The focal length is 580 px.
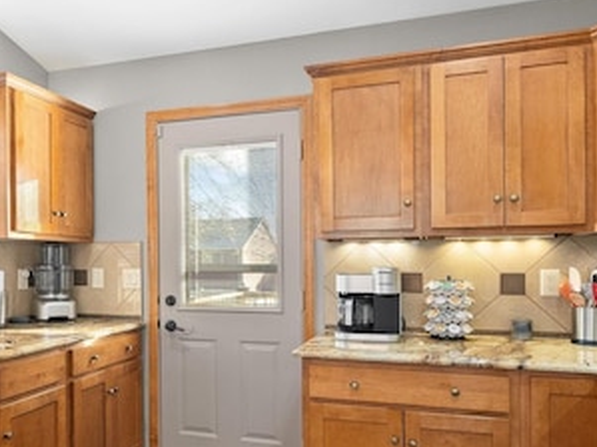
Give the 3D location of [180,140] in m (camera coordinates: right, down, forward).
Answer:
(-0.73, -0.49, 3.50)

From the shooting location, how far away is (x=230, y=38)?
3.42 meters

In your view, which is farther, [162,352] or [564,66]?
[162,352]

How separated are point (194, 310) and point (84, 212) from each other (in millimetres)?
926

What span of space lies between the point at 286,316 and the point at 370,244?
2.02ft

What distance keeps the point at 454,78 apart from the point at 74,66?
2.35 meters

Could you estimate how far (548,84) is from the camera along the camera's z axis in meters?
2.70

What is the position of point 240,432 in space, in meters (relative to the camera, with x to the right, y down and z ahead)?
(-0.34, 1.22, 3.24)

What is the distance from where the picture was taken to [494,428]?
7.45 ft

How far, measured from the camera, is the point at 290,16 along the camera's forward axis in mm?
3226

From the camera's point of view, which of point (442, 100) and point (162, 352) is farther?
point (162, 352)

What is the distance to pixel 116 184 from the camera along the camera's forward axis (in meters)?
3.58

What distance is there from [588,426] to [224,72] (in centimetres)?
256

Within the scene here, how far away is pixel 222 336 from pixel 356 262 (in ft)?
2.93

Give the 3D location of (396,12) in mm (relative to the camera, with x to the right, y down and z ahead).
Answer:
(472, -1057, 3183)

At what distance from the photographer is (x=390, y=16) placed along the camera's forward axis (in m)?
3.21

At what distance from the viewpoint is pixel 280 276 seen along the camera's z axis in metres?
3.29

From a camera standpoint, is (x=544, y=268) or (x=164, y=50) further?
(x=164, y=50)

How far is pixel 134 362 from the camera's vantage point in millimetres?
3331

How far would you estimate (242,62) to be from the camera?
11.4 ft

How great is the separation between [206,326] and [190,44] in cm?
167
